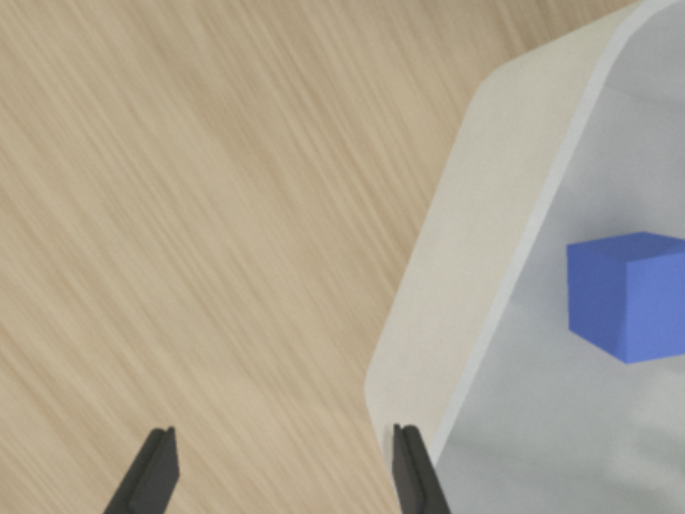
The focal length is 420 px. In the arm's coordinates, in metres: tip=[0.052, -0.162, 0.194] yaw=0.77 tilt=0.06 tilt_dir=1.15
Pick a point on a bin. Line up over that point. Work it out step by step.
Bin: pixel (536, 382)
Spot straight below the gripper: (286, 324)
Error right in the image: about 0.136 m
Error up in the image: about -0.038 m
Image right, in the arm's axes = (cos(yaw), sin(yaw)) = (cos(0.77), sin(0.77)) = (0.718, 0.696)
Image up, in the arm's axes = (-sin(yaw), cos(yaw)) = (-0.696, 0.718)
Move = error right * image right + error up * image up = 0.136 * (0.718, 0.696) + (-0.038) * (-0.696, 0.718) = (0.124, 0.067) m
Target = tip + move = (0.052, -0.162) + (0.124, 0.067) = (0.176, -0.095) m
Distance to move = sqrt(0.124^2 + 0.067^2) = 0.141 m
Lined up before the move (within 0.02 m)? 0.141 >= 0.02, so no
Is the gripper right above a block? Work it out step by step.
Block: pixel (629, 295)
Spot straight below the gripper: (286, 324)
Error right in the image: about 0.147 m
Error up in the image: about 0.024 m
Image right, in the arm's axes = (cos(yaw), sin(yaw)) = (cos(0.77), sin(0.77)) = (0.718, 0.696)
Image up, in the arm's axes = (-sin(yaw), cos(yaw)) = (-0.696, 0.718)
Move = error right * image right + error up * image up = 0.147 * (0.718, 0.696) + 0.024 * (-0.696, 0.718) = (0.089, 0.120) m
Target = tip + move = (0.052, -0.162) + (0.089, 0.120) = (0.141, -0.042) m
Distance to move = sqrt(0.089^2 + 0.120^2) = 0.149 m
Lined up (within 0.02 m)? 0.149 >= 0.02, so no
